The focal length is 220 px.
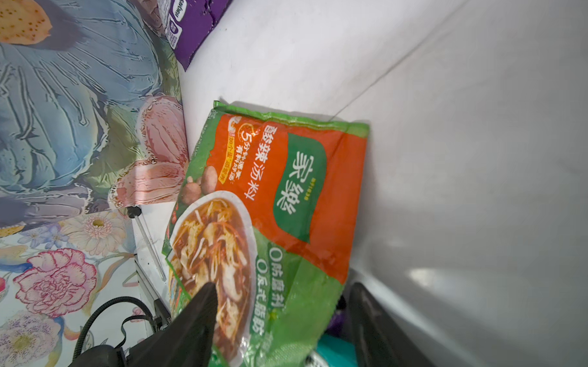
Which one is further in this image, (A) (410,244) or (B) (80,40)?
(B) (80,40)

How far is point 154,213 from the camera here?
362 mm

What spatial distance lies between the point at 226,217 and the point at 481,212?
120mm

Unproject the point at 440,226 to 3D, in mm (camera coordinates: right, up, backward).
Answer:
(54, -14, -85)

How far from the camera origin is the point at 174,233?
0.165m

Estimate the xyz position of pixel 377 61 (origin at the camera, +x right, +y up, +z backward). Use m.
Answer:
(0.033, 0.046, -0.087)

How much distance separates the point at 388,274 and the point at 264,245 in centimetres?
5.8

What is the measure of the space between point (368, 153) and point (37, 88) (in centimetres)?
20.5

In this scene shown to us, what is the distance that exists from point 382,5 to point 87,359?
497 mm

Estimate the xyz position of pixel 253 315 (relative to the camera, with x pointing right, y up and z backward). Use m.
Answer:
(-0.019, -0.058, -0.105)

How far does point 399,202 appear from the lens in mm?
93

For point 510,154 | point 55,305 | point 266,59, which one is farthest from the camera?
point 55,305

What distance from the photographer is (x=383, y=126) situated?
91 millimetres

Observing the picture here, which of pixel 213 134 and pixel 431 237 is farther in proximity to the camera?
pixel 213 134

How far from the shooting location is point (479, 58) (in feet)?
0.222

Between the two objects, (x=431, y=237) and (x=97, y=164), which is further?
(x=97, y=164)

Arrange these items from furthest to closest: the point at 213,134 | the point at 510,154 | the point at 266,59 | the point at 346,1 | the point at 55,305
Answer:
the point at 55,305
the point at 213,134
the point at 266,59
the point at 346,1
the point at 510,154

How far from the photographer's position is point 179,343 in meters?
0.066

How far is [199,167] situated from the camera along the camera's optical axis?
0.161m

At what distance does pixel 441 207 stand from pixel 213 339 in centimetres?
12.5

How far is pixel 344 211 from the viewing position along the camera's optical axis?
0.096 metres

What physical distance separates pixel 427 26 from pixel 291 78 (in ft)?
0.210

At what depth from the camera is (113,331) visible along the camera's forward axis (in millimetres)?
570
